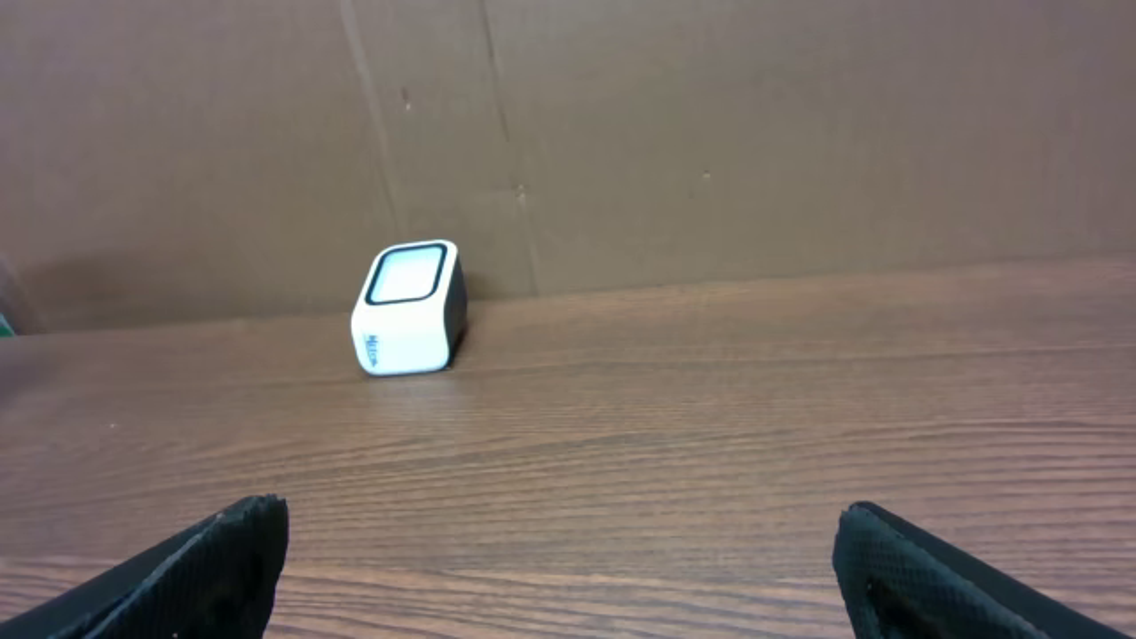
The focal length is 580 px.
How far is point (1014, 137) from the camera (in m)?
0.486
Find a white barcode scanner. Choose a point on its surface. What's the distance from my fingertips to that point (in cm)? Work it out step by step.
Where the fingertips would meet: at (562, 529), depth ≈ 9.5 cm
White barcode scanner: at (409, 318), depth ≈ 50.7 cm
Forward = object depth - fingertip depth = 50.7 - 9.5 = 41.2 cm
Right of the fingertips ≈ -13.6 cm
Down from the fingertips ≈ -3.4 cm
Straight-line distance = √(forward² + right² + down²) = √(41.2² + (-13.6)² + (-3.4)²) = 43.5 cm
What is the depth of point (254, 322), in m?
0.719
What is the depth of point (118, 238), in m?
0.733
